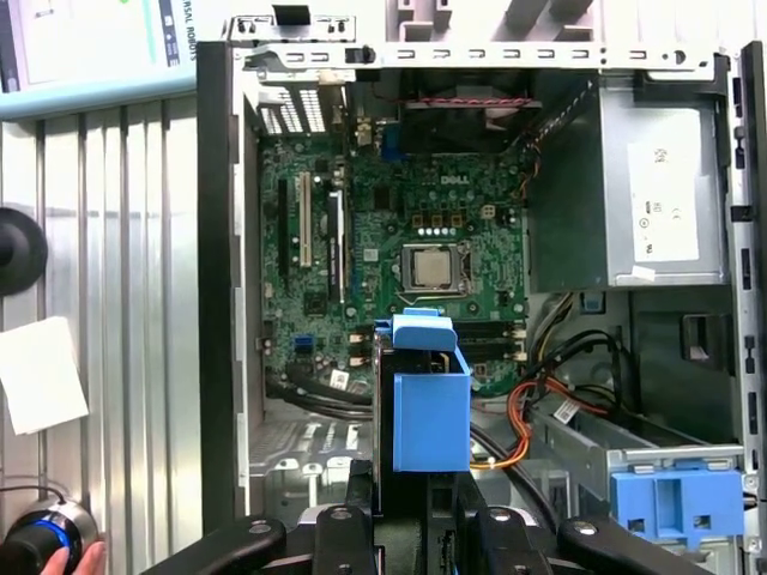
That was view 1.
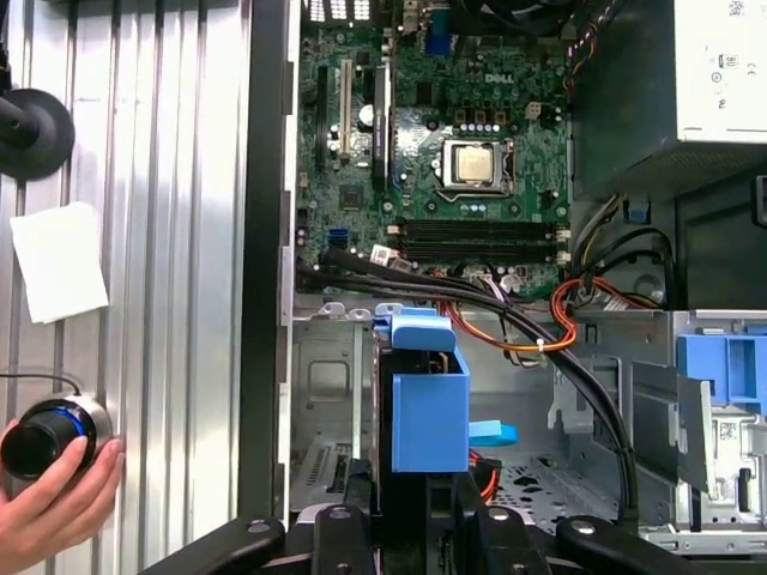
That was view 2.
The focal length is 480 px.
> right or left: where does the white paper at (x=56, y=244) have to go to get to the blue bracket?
right
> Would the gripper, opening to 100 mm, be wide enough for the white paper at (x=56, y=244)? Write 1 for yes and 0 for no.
1
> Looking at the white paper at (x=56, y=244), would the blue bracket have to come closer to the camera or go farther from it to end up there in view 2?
farther
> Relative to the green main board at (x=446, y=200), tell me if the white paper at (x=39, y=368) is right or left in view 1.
left
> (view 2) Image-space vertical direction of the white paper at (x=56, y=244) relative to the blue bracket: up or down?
up
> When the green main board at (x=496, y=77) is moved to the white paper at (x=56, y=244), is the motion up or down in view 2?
down
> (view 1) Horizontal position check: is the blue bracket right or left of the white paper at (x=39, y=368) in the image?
right
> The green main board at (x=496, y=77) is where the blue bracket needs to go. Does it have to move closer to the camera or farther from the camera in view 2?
farther
